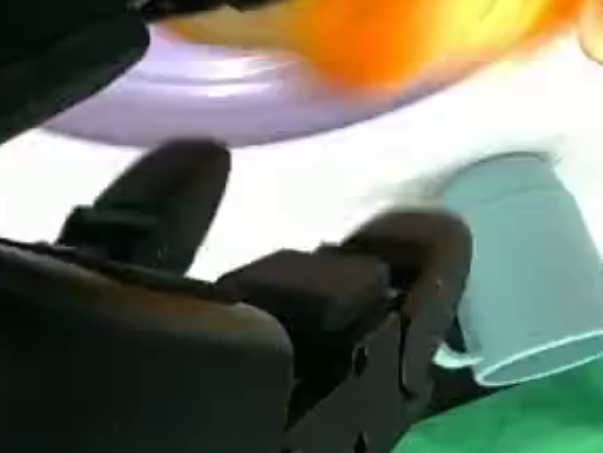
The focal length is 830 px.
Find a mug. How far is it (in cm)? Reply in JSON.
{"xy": [542, 306], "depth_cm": 38.0}
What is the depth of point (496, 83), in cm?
34.9
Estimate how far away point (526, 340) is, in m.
0.376
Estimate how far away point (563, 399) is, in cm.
90.1
